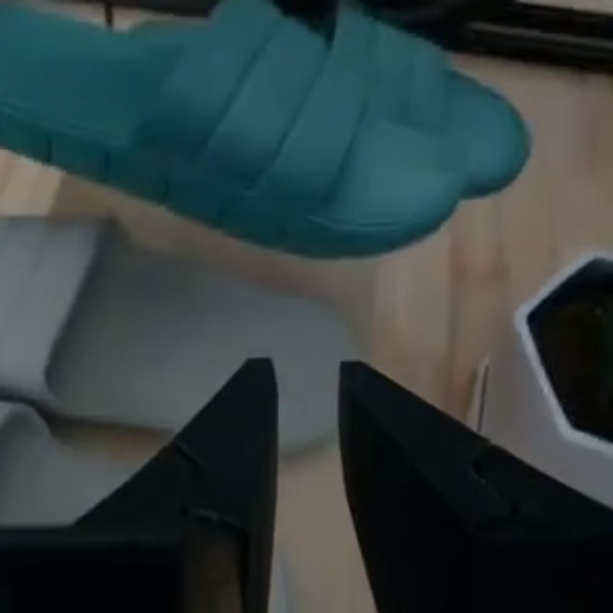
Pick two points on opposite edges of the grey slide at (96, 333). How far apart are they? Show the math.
Actual size ~ 10.1 cm
Edges: (79, 419), (119, 228)
Apparent size = sqrt((119 - 79)**2 + (419 - 228)**2) = 195 px
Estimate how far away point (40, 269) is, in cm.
30.8
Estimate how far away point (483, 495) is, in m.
0.063
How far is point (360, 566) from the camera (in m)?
0.440
